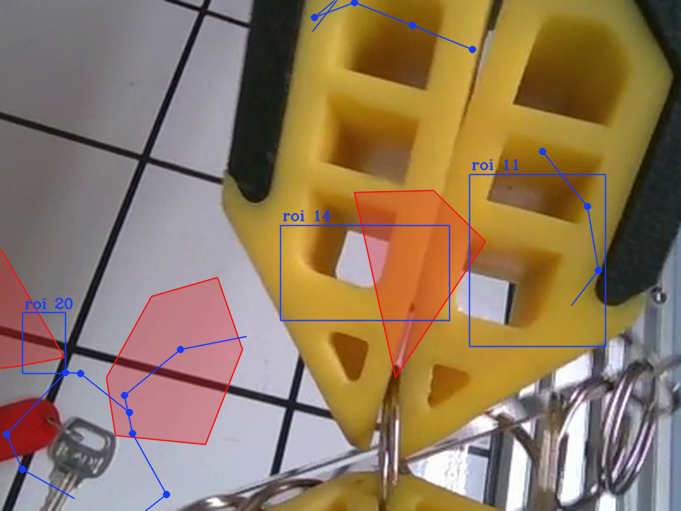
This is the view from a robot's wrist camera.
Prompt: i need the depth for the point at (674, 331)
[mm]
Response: 372 millimeters

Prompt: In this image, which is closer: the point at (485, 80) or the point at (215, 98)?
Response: the point at (485, 80)

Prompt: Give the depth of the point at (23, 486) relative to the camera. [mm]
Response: 276 millimeters

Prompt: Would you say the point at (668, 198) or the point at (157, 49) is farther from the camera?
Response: the point at (157, 49)

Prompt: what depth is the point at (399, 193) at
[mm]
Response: 78 millimeters

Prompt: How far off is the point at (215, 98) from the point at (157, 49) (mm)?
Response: 42 millimeters

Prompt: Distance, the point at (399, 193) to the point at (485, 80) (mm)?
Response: 16 millimeters

